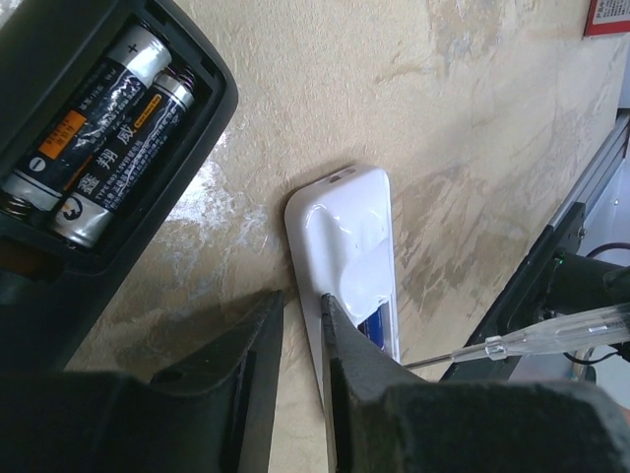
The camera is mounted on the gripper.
I want to know how far pixel (589, 29) is from the camera. Answer in meters. Leave out the unit. 0.316
Which is closer to the camera if you compare pixel (31, 58) and pixel (271, 153)? pixel (31, 58)
Please report the distance between the lens and pixel (355, 182). Answer in meters. Leave out the unit. 0.142
What distance is pixel (150, 273) from the camera at? Answer in meters. Leave out the unit. 0.114
Estimate the distance from the camera to pixel (45, 356). Answer in meters. Leave out the unit. 0.085
